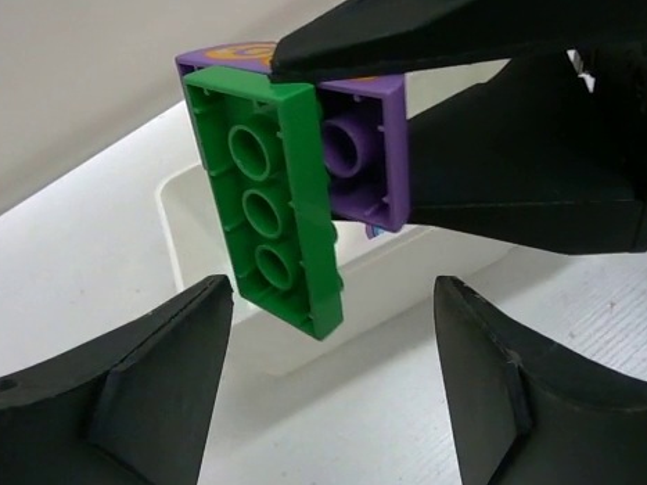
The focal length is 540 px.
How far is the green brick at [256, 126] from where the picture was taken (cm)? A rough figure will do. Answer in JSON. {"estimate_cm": 11}
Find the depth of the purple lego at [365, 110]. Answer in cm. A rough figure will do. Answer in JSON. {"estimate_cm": 11}
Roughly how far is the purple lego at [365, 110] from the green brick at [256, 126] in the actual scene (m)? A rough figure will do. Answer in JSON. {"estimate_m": 0.02}
